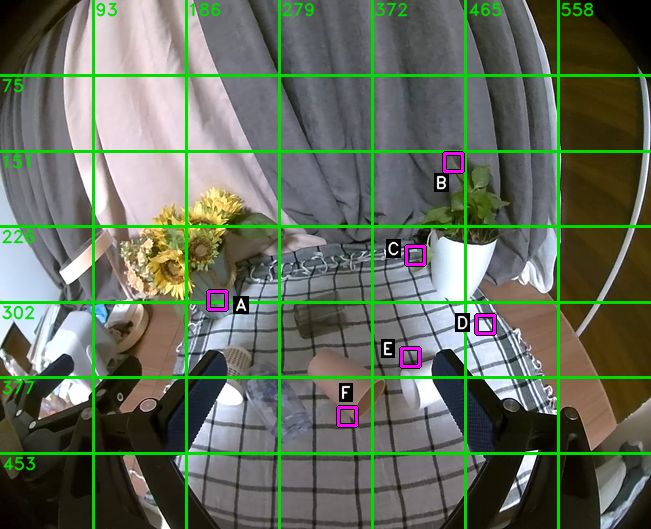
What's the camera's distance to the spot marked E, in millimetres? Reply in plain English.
It's 418 millimeters away.
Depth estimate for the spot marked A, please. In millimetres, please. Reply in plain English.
Its depth is about 523 millimeters.
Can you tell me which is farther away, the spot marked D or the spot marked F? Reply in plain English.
The spot marked D is farther.
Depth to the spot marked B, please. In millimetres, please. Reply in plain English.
443 millimeters or so.
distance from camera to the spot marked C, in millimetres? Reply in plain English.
620 millimeters.
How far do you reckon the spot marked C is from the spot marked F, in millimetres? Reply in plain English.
Best guess: 433 millimeters.
